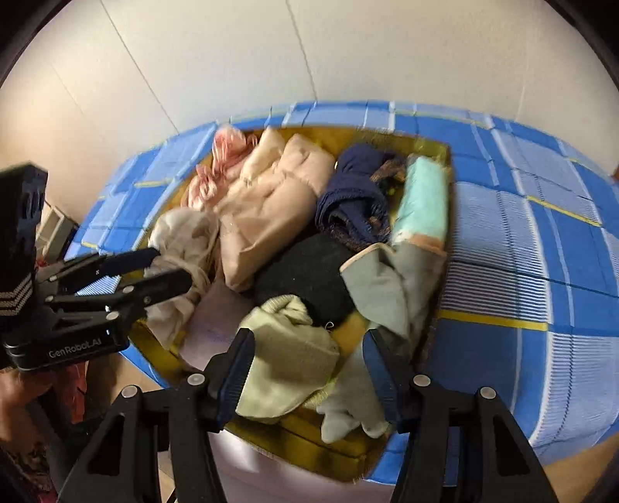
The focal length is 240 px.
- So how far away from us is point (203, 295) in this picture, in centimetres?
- 18.0 centimetres, roughly.
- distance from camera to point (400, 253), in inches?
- About 5.2 inches.
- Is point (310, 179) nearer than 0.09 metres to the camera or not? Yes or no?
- no
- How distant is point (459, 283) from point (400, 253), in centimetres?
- ~8.1 centimetres
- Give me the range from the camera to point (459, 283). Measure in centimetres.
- Depth: 16.7 centimetres.
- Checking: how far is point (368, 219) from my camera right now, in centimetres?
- The depth is 17.3 centimetres.
